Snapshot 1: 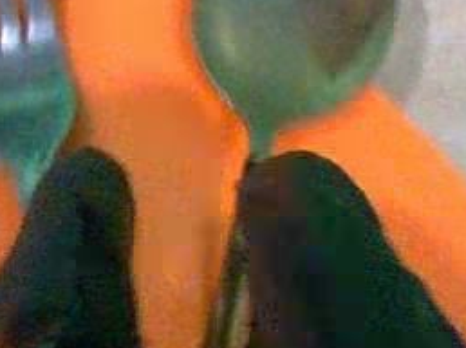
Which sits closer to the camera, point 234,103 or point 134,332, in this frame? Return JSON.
{"answer": "point 134,332"}
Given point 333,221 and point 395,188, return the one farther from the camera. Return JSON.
{"answer": "point 395,188"}
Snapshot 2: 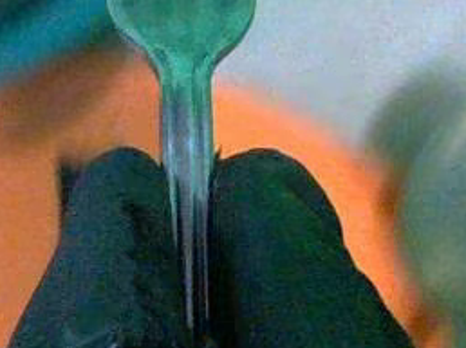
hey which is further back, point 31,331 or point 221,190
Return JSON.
{"answer": "point 221,190"}
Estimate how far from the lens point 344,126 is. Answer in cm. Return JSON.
{"answer_cm": 20.5}
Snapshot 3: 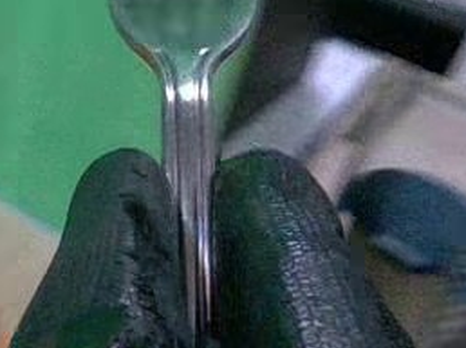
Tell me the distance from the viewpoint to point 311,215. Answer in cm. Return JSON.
{"answer_cm": 7.8}
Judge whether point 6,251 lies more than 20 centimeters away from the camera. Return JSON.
{"answer": true}
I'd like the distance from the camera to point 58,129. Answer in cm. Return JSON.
{"answer_cm": 28.4}
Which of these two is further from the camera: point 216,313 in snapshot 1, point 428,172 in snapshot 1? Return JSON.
{"answer": "point 428,172 in snapshot 1"}
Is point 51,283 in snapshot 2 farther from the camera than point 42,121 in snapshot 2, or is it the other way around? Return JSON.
{"answer": "point 42,121 in snapshot 2"}
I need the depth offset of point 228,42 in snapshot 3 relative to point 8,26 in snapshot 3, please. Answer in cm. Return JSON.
{"answer_cm": -16.2}
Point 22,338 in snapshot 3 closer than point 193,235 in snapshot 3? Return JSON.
{"answer": true}
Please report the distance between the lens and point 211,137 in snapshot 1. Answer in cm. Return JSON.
{"answer_cm": 14.1}
